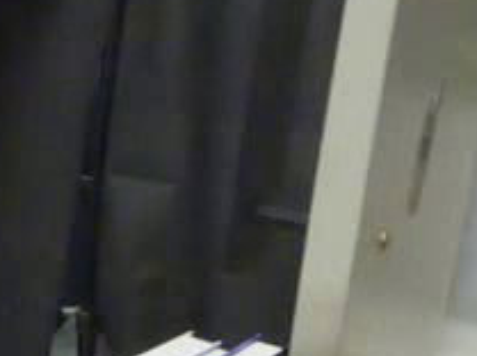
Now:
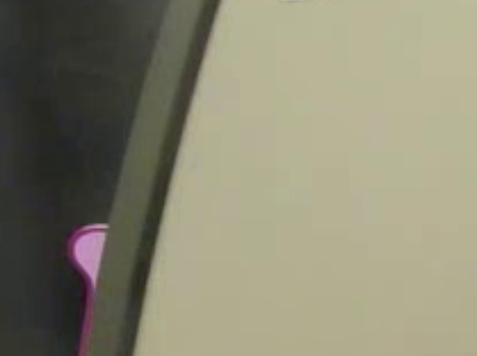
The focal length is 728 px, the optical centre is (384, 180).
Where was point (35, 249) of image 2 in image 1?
hidden
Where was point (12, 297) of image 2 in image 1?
hidden
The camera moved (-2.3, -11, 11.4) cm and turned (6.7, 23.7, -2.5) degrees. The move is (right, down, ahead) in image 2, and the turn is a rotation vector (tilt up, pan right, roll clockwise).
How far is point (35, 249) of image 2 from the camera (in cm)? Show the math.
Match in image 1: hidden, so can't triangulate
Depth ~ 55.3 cm
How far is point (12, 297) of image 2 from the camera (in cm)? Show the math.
Match in image 1: hidden, so can't triangulate
Depth ~ 55.1 cm
